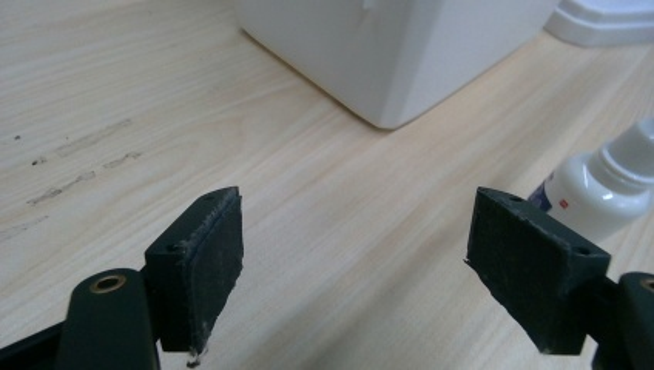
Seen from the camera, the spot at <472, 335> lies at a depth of 5 in.
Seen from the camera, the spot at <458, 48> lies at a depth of 7 in.
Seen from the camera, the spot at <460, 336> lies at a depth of 5 in.
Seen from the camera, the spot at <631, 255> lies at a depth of 7 in.
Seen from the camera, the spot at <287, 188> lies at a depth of 7 in.
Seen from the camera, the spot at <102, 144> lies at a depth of 7 in.
